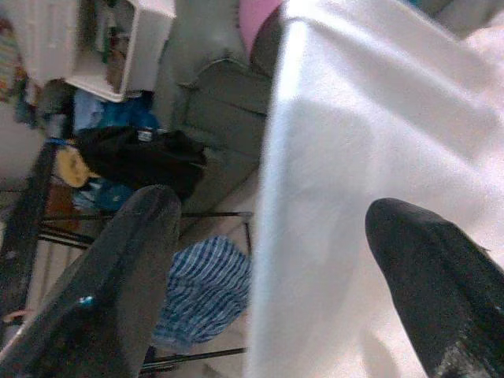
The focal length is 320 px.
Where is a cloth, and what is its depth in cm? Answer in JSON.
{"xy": [209, 276], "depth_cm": 70.2}
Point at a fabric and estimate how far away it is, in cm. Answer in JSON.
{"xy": [445, 283], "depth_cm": 6.3}
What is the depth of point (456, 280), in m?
0.06
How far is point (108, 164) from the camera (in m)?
0.84
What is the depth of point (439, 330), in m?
0.07
